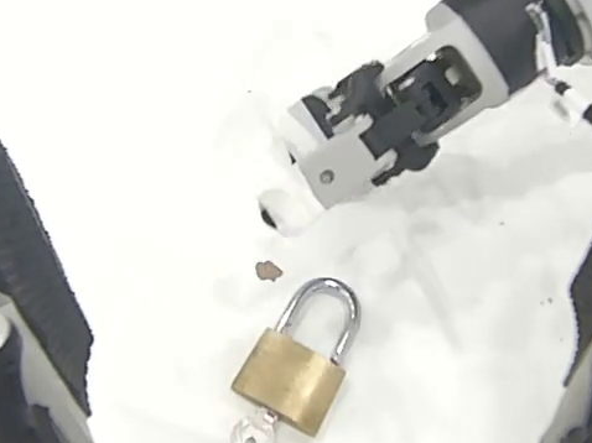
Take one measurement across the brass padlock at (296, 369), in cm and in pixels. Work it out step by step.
True size ~ 4.5 cm
Edge pixels: (252, 349), (337, 389)
Size in pixels = sqrt((337 - 252)**2 + (389 - 349)**2) = 94 px
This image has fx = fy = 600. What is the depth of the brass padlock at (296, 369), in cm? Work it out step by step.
Distance from the camera = focal length * true size / size in pixels = 600 * 4.5 / 94 = 28.7 cm
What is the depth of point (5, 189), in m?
0.099
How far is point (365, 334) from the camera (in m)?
0.306
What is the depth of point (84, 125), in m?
0.348
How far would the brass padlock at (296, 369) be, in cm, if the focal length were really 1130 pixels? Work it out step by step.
Distance from the camera = focal length * true size / size in pixels = 1130 * 4.5 / 94 = 54.1 cm
